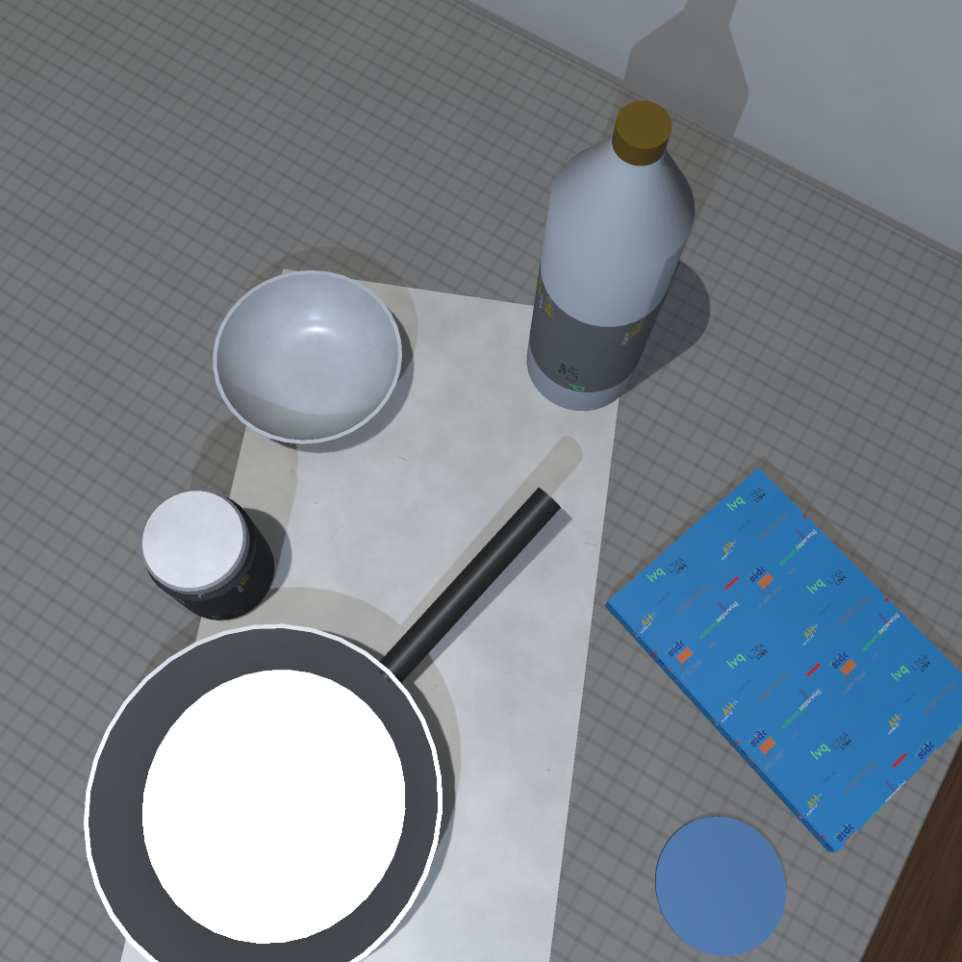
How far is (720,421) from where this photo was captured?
850mm

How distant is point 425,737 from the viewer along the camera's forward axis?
2.394ft

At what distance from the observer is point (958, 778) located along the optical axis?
3.842 feet

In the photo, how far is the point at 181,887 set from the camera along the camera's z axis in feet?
2.41

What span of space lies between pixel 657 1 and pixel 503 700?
1.871 feet

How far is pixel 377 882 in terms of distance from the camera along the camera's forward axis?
2.422 feet

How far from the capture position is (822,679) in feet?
2.53

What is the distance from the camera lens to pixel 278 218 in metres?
0.90

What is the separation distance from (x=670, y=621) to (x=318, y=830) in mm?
293

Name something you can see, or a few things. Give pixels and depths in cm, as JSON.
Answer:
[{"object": "coaster", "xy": [721, 886], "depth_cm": 74.3}, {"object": "pan", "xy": [277, 787], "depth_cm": 75.6}]

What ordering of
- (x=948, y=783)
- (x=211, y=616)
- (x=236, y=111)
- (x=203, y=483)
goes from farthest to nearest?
(x=948, y=783) → (x=236, y=111) → (x=203, y=483) → (x=211, y=616)

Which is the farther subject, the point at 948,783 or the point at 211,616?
the point at 948,783

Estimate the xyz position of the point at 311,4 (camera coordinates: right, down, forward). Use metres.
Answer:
(-0.154, -0.433, 0.963)

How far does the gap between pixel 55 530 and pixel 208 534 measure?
17.7 centimetres

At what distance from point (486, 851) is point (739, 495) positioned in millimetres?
323

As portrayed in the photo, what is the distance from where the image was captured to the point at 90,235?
0.89 meters

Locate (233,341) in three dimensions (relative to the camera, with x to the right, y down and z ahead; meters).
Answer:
(-0.194, -0.110, 0.832)

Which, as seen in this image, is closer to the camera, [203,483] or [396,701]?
[396,701]
